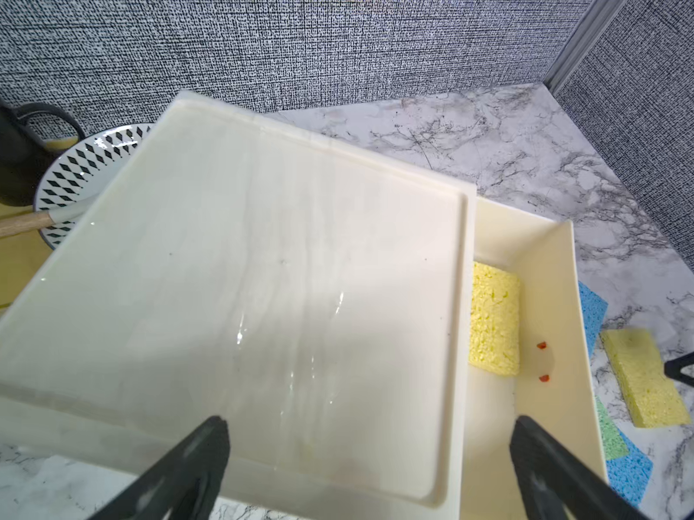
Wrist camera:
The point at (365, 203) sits 172 mm from the camera.
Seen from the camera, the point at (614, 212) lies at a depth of 502 mm.
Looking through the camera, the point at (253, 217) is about 157 mm away.
